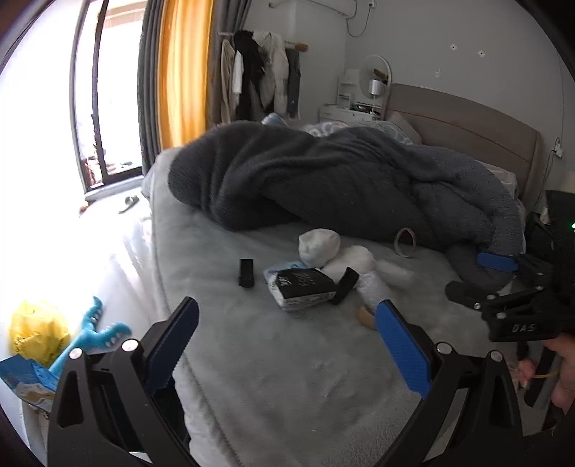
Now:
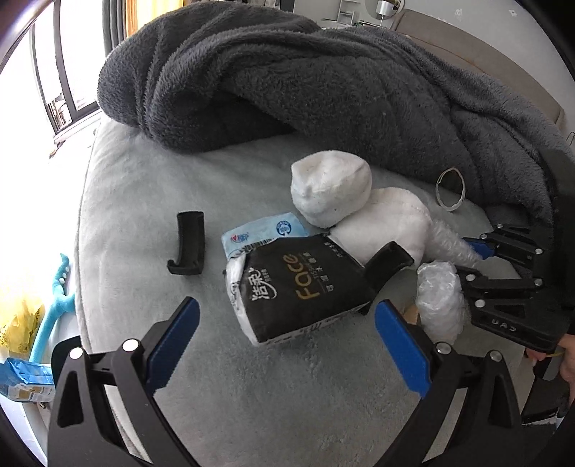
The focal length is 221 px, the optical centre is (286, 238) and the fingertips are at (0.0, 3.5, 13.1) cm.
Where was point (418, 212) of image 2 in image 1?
[365, 255]
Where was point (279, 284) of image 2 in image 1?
[292, 281]
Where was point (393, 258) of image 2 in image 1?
[349, 275]
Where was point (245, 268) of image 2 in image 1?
[278, 276]
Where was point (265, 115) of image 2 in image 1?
[283, 210]
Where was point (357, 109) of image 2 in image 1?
[335, 202]
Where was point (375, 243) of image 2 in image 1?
[342, 272]
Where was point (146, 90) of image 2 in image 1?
[211, 187]
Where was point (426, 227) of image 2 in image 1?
[371, 262]
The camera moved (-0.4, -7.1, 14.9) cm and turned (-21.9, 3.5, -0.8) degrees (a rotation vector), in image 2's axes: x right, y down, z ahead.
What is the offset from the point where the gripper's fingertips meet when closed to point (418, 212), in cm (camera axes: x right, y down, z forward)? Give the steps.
Match in image 1: (365, 255)
Lens distortion: too large to triangulate
Depth by eye ≈ 14.5 cm
Right of the camera ≈ 10.0 cm
Down from the camera ≈ -2.0 cm
From the fingertips = (right, down, depth) − fingertips = (10.0, -2.0, 14.5) − (0.0, 3.5, 13.1) = (10.0, -5.5, 1.4) cm
Between the fingers? no
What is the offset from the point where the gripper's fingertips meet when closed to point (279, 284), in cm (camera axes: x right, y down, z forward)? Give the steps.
Match in image 1: (292, 281)
Lens distortion: small
Corrected for the turn = (292, 281) rotated by (21.9, -3.5, 0.8) degrees = (278, 195)
Disparity in y = 195 − 284 = -89 px
Pixels from centre = 195 − 238 = -43 px
Depth = (focal length × move down − pixels from centre × move ahead) ÷ disparity = (221 × (-7.1) − (-43) × 14.9) ÷ (-89) = (-1569.1 − (-640.7)) ÷ (-89) = -928.4 ÷ (-89) = 10.4 cm
Right of the camera = (x − centre x) × depth ÷ focal length = (279 − 286) × 10.4 ÷ 221 = -0.3 cm
Down from the camera = (y − centre y) × depth ÷ focal length = (284 − 238) × 10.4 ÷ 221 = 2.2 cm
From the fingertips = (right, down, depth) − fingertips = (-0.3, 2.2, 10.4) − (0.0, 3.5, 13.1) = (-0.3, -1.3, -2.7) cm
Between the fingers? no
